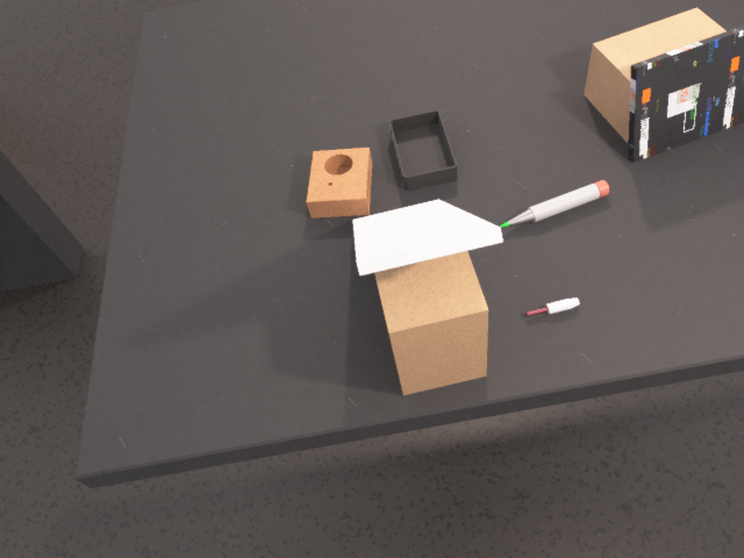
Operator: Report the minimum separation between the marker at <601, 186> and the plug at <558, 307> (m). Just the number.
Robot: 0.08
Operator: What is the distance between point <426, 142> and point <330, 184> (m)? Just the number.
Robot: 0.12
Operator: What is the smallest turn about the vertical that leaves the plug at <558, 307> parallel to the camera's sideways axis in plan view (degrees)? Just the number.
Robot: 12
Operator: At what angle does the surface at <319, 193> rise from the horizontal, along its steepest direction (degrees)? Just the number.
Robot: 0
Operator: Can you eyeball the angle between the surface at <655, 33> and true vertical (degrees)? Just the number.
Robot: 90
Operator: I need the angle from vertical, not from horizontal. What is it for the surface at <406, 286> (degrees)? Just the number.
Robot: 90
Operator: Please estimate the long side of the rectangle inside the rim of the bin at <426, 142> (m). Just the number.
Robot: 0.08
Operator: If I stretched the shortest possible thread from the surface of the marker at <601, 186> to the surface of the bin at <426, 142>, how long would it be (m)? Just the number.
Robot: 0.08
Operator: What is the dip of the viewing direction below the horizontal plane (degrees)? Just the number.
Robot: 55
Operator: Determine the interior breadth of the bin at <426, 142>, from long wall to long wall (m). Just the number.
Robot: 0.05
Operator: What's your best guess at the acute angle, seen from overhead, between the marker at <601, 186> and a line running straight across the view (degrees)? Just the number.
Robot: 20
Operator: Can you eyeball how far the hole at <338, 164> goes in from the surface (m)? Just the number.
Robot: 0.02
